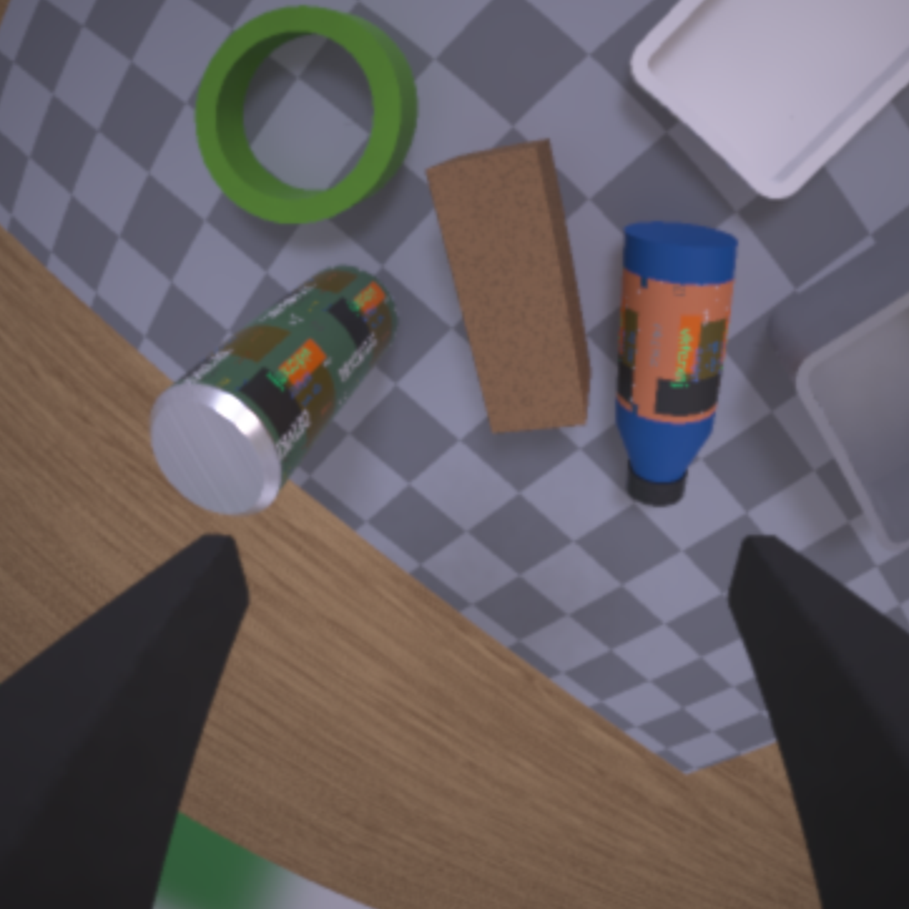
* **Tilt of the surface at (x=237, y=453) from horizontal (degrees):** 0°
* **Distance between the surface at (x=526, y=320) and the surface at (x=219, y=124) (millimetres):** 167 mm
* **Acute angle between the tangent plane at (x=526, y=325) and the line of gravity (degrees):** 90°
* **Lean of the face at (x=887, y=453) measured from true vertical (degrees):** 90°
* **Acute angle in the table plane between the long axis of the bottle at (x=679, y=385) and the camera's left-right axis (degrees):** 85°
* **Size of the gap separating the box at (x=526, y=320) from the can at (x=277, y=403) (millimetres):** 46 mm
